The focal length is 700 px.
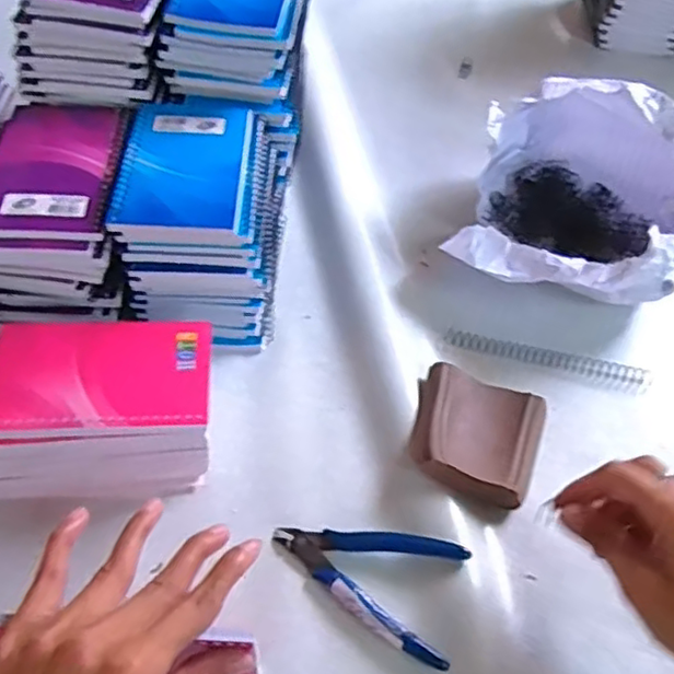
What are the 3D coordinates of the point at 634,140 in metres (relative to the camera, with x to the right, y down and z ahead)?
(0.267, -0.176, 0.621)

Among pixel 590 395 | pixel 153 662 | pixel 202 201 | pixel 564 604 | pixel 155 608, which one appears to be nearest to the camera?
pixel 153 662

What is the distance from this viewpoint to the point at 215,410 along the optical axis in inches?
19.81

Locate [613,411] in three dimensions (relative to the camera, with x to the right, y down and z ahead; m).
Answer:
(0.209, 0.057, 0.522)

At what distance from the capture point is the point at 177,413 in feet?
1.399

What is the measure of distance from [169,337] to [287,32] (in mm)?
239

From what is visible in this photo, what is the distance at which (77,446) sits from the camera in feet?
1.377

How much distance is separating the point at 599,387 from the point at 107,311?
1.242 ft

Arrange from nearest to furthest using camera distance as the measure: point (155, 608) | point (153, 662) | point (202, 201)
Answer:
1. point (153, 662)
2. point (155, 608)
3. point (202, 201)

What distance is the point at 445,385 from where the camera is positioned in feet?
1.627

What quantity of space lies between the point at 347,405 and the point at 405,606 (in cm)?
14.8

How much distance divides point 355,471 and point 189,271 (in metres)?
0.178

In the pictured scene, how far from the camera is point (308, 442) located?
0.494 metres

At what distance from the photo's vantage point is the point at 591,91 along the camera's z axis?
1.830ft

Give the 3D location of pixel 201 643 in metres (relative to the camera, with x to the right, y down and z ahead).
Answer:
(-0.064, 0.145, 0.335)

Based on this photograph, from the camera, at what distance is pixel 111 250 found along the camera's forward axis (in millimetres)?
465

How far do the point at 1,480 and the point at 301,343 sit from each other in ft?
0.731

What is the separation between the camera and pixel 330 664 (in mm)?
398

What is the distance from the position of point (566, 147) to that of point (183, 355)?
0.414 m

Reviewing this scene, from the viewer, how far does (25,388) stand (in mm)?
427

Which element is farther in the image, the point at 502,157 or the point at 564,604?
the point at 502,157

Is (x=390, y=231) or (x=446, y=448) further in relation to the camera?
(x=390, y=231)

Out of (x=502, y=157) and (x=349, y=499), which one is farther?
(x=502, y=157)
